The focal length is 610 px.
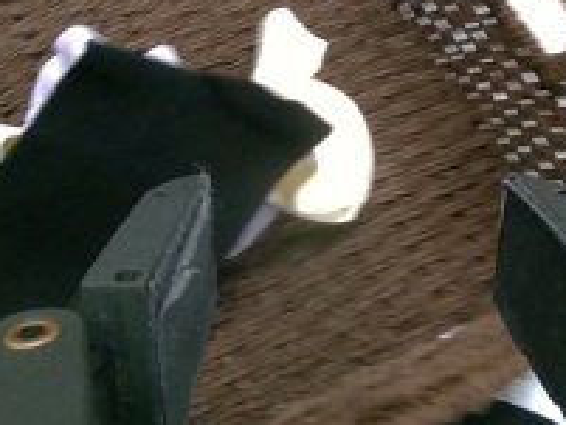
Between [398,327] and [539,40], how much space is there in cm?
13.8

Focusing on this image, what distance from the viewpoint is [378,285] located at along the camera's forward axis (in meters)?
0.271

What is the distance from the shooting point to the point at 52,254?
192mm

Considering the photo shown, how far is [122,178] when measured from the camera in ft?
0.645

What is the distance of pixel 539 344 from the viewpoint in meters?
0.089

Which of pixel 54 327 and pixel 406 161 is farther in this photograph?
pixel 406 161

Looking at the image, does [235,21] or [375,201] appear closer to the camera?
[375,201]

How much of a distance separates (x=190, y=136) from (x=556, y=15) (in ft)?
0.579

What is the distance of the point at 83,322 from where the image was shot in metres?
0.072

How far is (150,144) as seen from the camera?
0.199 metres

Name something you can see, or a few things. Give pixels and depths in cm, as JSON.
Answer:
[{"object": "black cloth", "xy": [111, 170], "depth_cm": 19.4}]

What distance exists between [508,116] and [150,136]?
0.179 metres

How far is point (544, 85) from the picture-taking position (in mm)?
263

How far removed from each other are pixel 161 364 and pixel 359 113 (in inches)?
8.60

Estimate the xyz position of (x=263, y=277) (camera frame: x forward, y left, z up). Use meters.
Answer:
(0.262, 0.008, -0.027)

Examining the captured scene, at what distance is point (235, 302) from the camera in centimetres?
25.6

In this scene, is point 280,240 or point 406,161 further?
point 406,161

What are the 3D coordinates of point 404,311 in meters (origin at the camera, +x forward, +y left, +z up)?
(0.270, -0.054, -0.043)
